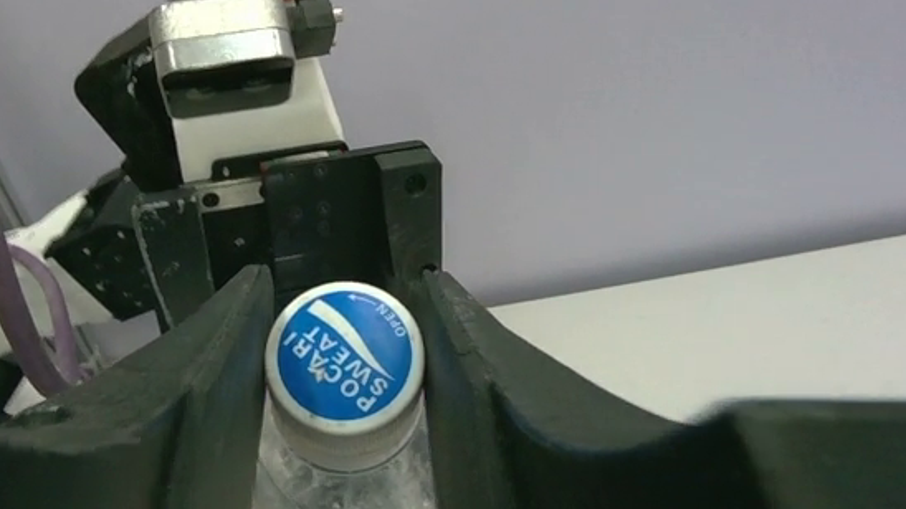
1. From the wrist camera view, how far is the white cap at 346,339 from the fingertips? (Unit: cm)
roughly 2.1 cm
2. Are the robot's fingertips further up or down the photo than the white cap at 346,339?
up
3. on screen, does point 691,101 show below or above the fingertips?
above
